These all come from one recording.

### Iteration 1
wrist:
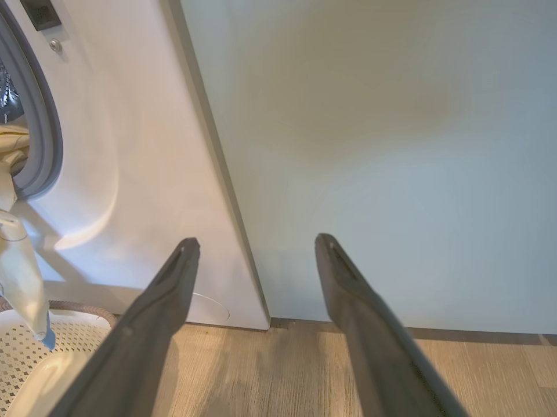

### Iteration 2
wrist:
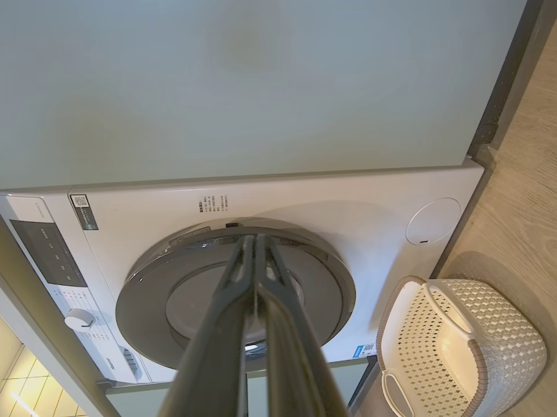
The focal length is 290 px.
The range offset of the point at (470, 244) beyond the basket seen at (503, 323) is 5.7 inches.
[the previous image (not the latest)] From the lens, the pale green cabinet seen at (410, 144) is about 8.0 inches away.
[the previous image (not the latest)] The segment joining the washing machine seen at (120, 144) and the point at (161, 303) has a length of 8.0 inches.
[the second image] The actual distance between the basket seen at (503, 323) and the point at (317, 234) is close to 12.4 inches.
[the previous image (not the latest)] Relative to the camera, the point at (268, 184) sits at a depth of 9.5 inches.
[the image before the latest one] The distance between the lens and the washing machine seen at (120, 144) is 9.1 inches.
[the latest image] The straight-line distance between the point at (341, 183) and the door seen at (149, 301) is 16.0 inches.
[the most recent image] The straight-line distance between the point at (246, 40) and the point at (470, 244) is 22.2 inches.
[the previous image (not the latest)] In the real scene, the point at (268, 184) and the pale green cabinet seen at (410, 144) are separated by 4.4 inches, point to point.
